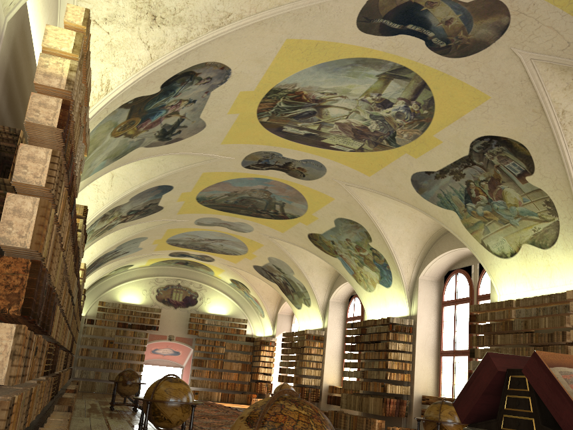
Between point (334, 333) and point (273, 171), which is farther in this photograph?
point (334, 333)

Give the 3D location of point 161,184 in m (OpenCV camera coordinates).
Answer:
(-3.69, -0.88, 17.52)

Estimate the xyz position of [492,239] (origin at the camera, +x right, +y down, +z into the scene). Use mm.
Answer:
(5307, 639, 14940)

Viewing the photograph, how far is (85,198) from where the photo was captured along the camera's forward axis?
1657cm

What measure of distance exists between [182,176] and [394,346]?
8.55 m

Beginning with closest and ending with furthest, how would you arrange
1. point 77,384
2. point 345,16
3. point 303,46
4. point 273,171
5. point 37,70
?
1. point 37,70
2. point 345,16
3. point 303,46
4. point 273,171
5. point 77,384

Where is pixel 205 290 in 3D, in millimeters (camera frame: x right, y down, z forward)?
(-4833, 4548, 35224)

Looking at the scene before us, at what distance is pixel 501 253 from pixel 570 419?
35.0ft

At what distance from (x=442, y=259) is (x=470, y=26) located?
1045 cm

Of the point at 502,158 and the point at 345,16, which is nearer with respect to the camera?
the point at 345,16

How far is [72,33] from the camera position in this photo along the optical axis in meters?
5.67

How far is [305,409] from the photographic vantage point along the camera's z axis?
4.40 meters

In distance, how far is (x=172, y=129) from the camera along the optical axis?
13.0 m

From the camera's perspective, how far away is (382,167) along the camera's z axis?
15604 mm

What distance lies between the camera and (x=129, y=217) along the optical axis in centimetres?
2023

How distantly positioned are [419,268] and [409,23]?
443 inches

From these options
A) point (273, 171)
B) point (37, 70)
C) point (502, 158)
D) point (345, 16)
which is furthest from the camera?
point (273, 171)

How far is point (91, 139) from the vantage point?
10537 millimetres

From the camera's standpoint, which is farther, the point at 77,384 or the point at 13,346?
the point at 77,384

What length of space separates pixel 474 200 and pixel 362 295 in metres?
8.91

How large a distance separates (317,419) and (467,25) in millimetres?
7691

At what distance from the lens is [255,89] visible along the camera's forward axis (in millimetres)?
12123

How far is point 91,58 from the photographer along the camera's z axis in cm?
926
